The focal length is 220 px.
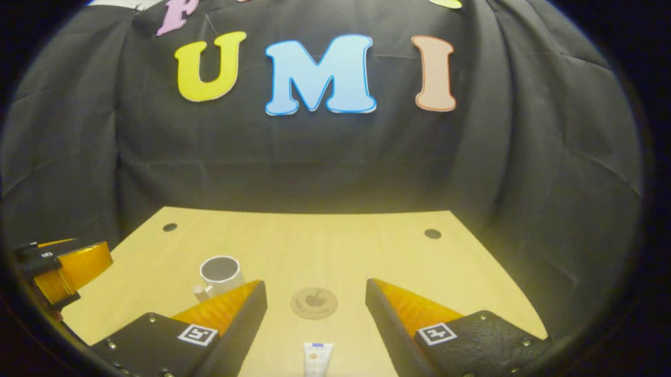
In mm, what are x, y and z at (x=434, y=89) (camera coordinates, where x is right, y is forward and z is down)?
(340, 606, -377)

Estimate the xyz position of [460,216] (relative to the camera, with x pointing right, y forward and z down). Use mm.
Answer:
(531, 802, 133)

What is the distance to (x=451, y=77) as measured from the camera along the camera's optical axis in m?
0.587

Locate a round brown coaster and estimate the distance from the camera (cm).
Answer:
[314, 302], 37.4 cm

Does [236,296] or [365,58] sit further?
[365,58]

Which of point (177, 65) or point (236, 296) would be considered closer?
point (236, 296)

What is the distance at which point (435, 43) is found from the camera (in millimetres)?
535

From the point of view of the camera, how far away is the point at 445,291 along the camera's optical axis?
0.386 meters

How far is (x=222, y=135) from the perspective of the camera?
2.201 ft

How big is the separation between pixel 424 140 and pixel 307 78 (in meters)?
0.451

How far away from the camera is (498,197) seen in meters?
0.757

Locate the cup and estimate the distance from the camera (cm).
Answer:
[220,274], 35.0 cm

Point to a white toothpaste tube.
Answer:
(315, 373)

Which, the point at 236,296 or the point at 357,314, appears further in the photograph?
the point at 357,314

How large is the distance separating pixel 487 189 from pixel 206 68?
1220mm

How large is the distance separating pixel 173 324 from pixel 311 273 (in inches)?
17.09

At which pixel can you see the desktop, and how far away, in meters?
(306, 242), 0.580 meters

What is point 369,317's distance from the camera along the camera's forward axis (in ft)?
1.116

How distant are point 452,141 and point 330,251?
0.592 metres

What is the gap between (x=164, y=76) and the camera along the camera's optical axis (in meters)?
0.535

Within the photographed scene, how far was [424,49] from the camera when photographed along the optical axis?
54.9cm
